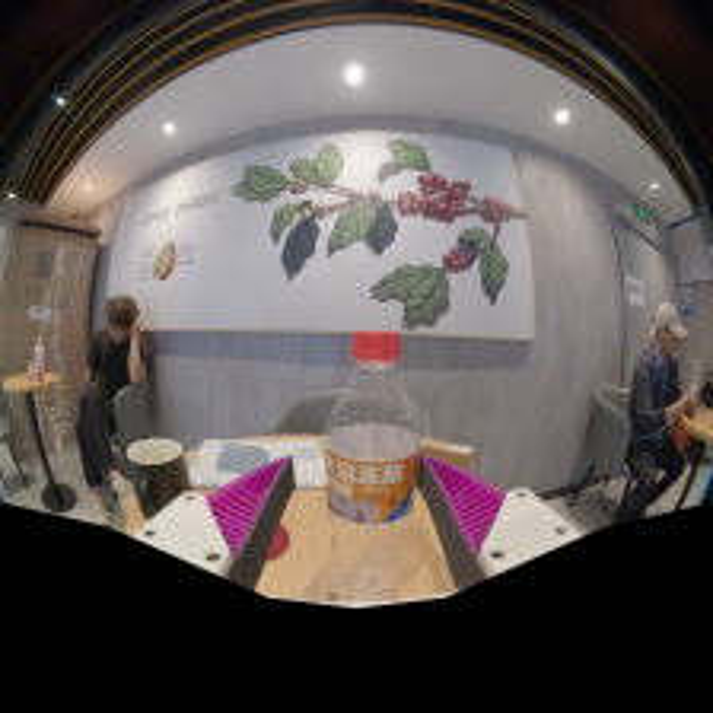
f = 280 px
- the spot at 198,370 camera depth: 4.9ft
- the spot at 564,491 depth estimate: 4.4ft
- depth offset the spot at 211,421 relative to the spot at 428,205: 0.9ft
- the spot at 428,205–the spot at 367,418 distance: 4.6ft
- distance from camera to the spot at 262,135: 4.2ft
